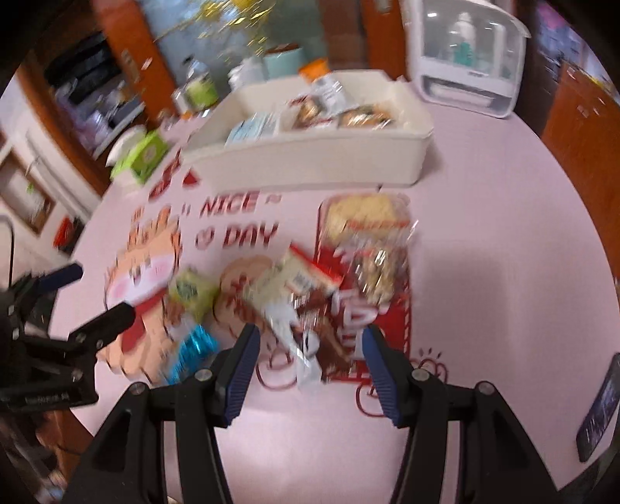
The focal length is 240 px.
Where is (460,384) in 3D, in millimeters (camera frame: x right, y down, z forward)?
(133, 105, 160)

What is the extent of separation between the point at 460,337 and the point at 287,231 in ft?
0.70

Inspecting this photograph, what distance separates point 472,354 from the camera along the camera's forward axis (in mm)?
170

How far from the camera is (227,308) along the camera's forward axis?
235 millimetres

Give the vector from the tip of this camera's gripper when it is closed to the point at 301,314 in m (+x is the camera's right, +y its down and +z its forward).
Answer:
(-0.009, 0.004, 0.070)

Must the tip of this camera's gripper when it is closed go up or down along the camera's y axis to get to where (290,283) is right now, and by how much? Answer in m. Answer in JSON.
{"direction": "up", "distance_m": 0.021}

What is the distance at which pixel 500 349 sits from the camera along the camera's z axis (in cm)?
16.4

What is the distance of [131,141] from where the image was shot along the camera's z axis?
37.4 cm

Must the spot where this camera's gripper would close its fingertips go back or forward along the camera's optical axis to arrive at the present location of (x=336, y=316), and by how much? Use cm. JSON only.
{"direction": "forward", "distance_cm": 8.4}

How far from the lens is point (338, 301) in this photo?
219 mm

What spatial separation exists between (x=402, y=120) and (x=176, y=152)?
482 millimetres

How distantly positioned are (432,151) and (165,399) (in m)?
0.41

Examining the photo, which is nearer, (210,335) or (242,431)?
(242,431)

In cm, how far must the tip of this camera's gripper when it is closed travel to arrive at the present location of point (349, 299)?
9.6

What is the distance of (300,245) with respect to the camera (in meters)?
0.26

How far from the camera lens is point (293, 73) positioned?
1.393ft

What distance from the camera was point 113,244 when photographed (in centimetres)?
33.7

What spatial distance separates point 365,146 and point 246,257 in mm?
178

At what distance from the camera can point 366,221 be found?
0.715 feet

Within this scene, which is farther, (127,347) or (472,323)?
(127,347)

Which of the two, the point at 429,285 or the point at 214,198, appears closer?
the point at 429,285

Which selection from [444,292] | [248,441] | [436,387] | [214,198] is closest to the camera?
[436,387]

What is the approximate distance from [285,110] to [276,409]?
1.297 feet

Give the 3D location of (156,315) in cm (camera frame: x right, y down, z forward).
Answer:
(-19.2, 6.1, 24.5)

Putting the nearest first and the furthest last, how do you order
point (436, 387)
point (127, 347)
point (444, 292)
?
1. point (436, 387)
2. point (444, 292)
3. point (127, 347)

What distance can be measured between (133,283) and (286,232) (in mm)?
241

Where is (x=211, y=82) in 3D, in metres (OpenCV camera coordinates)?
(-0.280, -0.519, 0.472)
